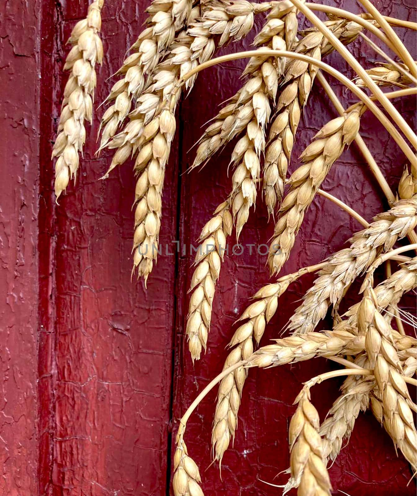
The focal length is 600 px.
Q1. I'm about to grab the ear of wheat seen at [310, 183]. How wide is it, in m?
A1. 0.013

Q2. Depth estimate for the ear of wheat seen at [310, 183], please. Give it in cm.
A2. 25.7

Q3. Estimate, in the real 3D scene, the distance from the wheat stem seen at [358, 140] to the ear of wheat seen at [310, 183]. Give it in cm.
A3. 4.3

